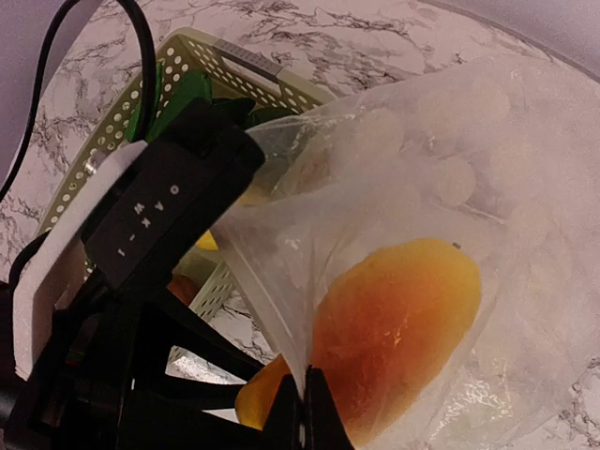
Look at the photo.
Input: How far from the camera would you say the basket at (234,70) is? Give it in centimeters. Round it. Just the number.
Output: 29
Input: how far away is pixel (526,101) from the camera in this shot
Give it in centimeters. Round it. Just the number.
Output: 28
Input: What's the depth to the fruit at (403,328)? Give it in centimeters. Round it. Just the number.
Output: 10
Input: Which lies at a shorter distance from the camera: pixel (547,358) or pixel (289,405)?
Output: pixel (289,405)
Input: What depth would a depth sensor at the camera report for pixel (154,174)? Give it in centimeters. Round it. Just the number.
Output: 6
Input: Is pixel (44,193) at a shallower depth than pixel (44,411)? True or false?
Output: False.
